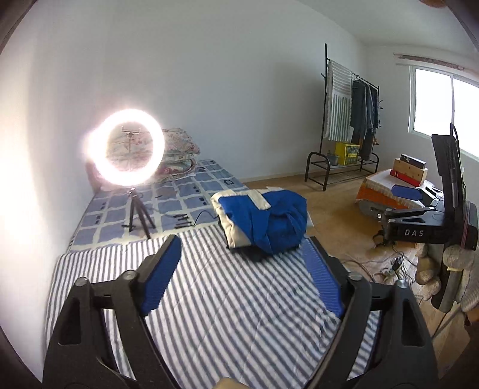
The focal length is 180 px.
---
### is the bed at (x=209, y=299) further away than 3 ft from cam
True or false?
false

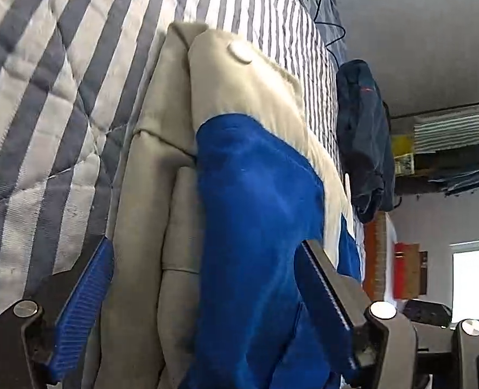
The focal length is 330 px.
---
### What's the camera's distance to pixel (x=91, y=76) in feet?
0.4 ft

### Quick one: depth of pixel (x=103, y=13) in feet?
0.4 ft

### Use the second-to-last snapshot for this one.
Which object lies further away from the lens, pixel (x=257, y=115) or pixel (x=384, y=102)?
pixel (x=384, y=102)

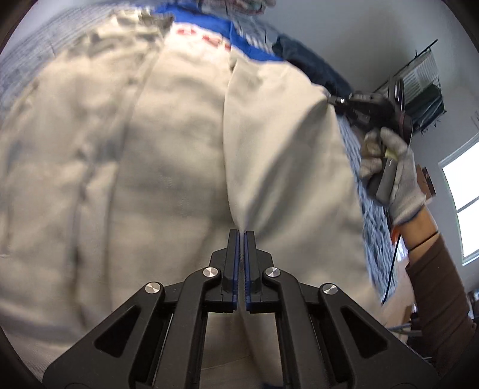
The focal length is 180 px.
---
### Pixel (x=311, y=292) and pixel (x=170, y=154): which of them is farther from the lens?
pixel (x=170, y=154)

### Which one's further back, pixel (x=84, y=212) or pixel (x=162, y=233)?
pixel (x=162, y=233)

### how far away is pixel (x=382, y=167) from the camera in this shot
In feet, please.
0.5 ft

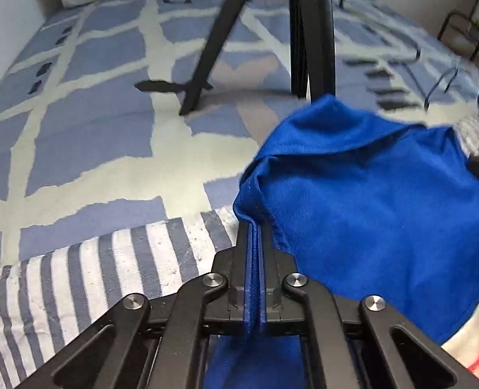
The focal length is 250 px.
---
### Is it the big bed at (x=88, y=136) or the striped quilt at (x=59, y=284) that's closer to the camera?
the striped quilt

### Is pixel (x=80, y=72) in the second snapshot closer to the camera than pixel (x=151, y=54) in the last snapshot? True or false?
true

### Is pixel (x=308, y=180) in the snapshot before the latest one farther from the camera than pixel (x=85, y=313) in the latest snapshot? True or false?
true

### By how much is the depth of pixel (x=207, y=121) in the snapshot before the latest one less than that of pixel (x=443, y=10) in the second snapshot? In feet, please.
4.1 ft

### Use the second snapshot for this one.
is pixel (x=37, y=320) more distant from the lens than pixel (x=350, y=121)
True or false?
false

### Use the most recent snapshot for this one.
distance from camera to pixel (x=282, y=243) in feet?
0.4 ft

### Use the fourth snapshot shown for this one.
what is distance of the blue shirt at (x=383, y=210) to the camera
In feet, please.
0.5 ft

